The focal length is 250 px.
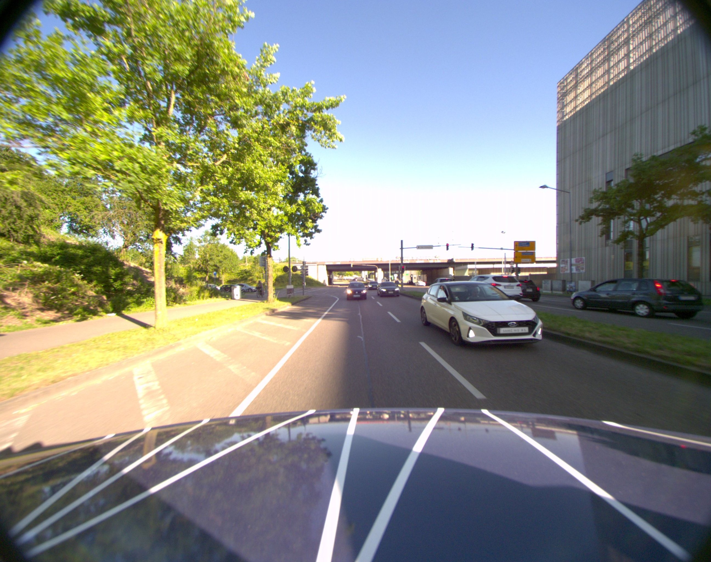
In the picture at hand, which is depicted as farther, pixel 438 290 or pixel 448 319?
pixel 438 290

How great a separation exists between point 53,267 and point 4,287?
2.30 m

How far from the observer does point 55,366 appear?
5.20 meters

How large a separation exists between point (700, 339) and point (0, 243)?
25.5m

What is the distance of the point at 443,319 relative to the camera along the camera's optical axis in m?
6.45

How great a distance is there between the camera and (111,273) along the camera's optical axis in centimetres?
1328

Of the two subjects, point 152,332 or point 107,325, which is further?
point 107,325

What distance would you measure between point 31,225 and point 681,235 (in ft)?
143

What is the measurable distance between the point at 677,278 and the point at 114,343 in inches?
1429

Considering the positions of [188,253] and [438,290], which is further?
[188,253]

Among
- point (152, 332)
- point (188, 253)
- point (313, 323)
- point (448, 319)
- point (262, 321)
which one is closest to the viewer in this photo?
point (448, 319)

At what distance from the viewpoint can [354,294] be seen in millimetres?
19933

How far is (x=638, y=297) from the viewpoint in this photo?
9.15 m

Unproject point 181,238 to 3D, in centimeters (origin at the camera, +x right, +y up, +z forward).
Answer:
(-616, 161, 877)

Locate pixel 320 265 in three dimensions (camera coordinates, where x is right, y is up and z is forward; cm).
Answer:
(-1069, 527, 7327)

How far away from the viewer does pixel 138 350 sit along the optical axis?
6299 mm

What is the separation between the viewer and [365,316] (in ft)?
38.6

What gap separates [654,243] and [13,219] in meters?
44.7

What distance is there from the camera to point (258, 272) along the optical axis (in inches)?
2770

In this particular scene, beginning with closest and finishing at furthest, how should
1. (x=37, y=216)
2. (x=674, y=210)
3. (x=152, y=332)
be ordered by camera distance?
(x=152, y=332) → (x=37, y=216) → (x=674, y=210)

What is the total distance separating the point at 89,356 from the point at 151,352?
3.96 feet

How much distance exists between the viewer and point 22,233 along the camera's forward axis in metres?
12.3

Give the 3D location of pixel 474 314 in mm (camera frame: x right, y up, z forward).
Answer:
(2899, -752, 6151)
